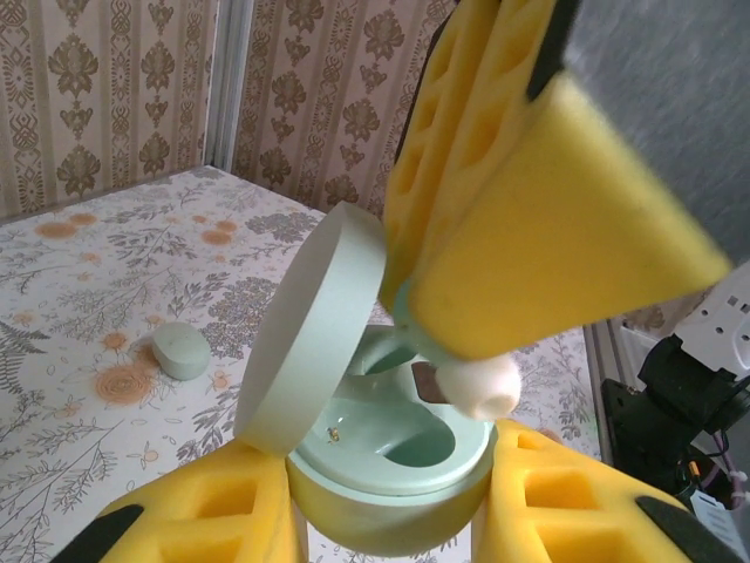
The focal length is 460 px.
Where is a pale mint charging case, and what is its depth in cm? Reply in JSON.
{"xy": [389, 468], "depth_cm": 6.9}
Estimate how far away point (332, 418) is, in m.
0.077
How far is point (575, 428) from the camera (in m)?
0.503
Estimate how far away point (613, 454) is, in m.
0.479
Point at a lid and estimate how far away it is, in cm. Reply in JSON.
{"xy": [319, 311], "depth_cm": 6.1}
